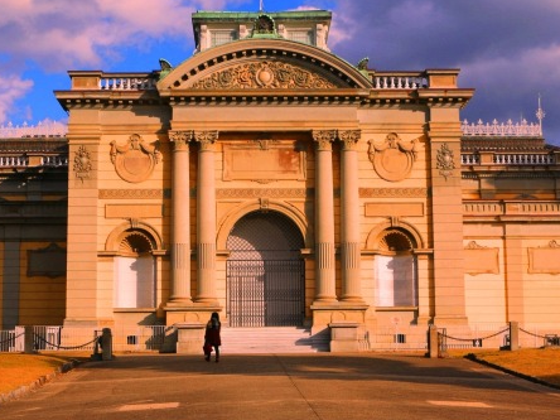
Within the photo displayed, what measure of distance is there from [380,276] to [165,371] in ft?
59.6

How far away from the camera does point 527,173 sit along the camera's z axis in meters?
62.9

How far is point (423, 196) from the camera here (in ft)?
171

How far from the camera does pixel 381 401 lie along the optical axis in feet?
81.8

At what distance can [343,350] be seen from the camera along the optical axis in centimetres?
4796

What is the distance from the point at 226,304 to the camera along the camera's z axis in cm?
5187

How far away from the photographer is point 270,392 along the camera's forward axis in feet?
88.2

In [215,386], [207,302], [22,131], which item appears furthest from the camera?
[22,131]

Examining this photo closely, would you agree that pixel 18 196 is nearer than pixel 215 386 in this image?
No

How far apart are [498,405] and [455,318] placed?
25798mm

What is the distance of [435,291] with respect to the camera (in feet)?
168

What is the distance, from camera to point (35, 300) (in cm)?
5554

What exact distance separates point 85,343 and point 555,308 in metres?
23.3

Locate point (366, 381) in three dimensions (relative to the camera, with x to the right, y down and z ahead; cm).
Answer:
(243, 483, 3091)

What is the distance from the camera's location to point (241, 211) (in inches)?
2024

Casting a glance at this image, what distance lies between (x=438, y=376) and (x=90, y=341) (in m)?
20.6

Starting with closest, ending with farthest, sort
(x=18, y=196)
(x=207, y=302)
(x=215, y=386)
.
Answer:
(x=215, y=386), (x=207, y=302), (x=18, y=196)

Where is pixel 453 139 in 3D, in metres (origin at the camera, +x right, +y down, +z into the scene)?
(8.27, -3.37, 52.10)

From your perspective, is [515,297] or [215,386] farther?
[515,297]

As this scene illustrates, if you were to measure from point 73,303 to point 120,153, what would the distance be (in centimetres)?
739

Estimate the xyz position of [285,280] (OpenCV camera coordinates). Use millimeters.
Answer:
(273, 3412, 52876)

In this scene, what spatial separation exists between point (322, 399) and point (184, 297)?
84.9ft

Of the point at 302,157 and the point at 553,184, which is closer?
the point at 302,157
